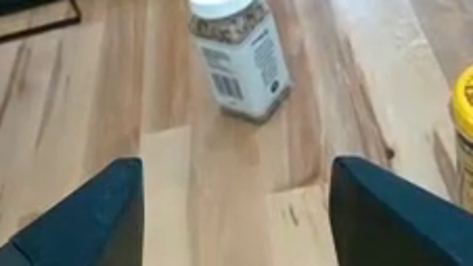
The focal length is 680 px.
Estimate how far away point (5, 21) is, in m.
0.710
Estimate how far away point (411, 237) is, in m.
0.077
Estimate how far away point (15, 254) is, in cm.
7.3
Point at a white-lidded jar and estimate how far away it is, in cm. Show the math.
Position in the image: (237, 42)
Opposite edges: (202, 54), (275, 29)
Span in the image = √((275 - 202)² + (54 - 29)²) = 77 px
Real span ≈ 5.1 cm
Depth = focal length · real span / span in the image = 680 · 5.1 / 77 = 45.0 cm
